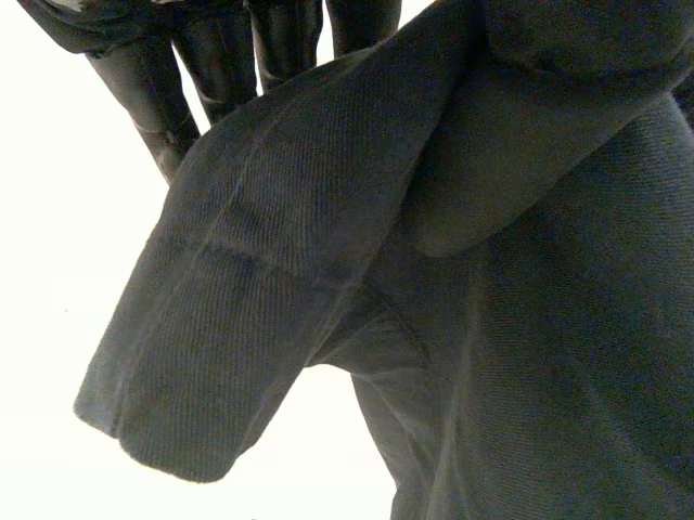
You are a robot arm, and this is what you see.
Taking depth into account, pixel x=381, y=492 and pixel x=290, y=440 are 22.9 centimetres apart.
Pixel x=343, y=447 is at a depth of 64.0 centimetres.
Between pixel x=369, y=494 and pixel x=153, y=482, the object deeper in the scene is pixel x=153, y=482.
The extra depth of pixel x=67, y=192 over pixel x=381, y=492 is 11.3 centimetres.
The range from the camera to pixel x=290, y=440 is 67.1 centimetres.
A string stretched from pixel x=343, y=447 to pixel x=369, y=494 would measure 15.1 centimetres.
